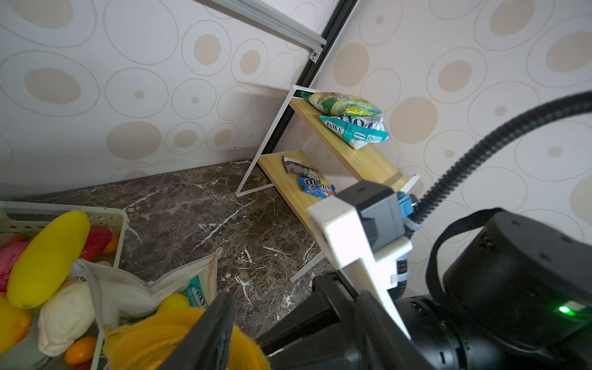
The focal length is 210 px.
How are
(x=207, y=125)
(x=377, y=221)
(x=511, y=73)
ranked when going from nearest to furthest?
(x=377, y=221), (x=511, y=73), (x=207, y=125)

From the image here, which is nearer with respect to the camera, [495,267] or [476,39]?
[495,267]

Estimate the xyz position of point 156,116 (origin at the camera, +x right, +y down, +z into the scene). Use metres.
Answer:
(-0.304, -0.141, 0.457)

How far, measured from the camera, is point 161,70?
0.397 metres

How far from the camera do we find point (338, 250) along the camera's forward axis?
0.103 meters

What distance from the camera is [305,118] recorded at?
1.401ft

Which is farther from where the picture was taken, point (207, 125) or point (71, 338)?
point (207, 125)

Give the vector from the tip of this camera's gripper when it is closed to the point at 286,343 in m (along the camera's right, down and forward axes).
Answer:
(-0.004, 0.046, 0.041)

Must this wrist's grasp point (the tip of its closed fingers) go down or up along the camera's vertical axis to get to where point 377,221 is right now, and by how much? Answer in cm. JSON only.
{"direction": "up", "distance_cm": 3.3}

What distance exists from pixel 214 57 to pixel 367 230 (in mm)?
485

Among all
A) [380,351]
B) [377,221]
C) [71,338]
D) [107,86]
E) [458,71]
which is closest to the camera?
[380,351]

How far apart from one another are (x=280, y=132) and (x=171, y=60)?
16.37 inches

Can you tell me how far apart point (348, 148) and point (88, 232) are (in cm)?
47.5

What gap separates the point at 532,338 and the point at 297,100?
442 millimetres

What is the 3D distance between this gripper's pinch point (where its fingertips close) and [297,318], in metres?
0.059

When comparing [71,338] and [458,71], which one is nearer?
[71,338]

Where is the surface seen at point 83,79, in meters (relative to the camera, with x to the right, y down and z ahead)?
(-0.341, -0.160, 0.335)

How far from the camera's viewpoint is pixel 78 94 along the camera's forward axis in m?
0.345

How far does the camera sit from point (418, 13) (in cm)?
46.4

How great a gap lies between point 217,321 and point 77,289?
0.370 metres

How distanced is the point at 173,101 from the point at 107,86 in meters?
0.113

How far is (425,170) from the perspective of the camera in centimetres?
52.1

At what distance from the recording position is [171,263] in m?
0.439

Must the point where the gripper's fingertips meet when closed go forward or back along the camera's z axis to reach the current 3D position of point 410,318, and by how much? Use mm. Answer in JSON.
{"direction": "forward", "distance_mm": 50}

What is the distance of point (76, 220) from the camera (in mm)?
315

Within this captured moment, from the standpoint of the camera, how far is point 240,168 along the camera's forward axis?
2.398ft

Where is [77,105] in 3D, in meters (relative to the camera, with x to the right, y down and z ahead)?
(-0.371, -0.128, 0.355)
